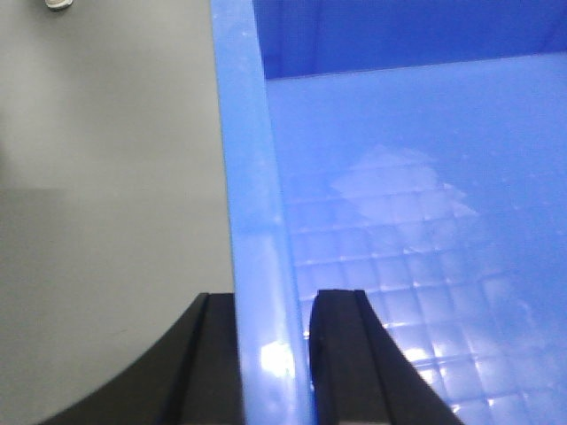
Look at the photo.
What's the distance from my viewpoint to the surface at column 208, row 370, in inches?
around 3.4 inches
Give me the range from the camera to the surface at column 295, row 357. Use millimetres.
around 102 millimetres
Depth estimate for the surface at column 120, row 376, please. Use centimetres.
around 7.7 centimetres
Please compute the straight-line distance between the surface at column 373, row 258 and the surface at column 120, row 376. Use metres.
around 0.216 metres
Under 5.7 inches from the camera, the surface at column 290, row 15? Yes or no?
no
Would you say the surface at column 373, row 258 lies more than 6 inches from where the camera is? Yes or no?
yes
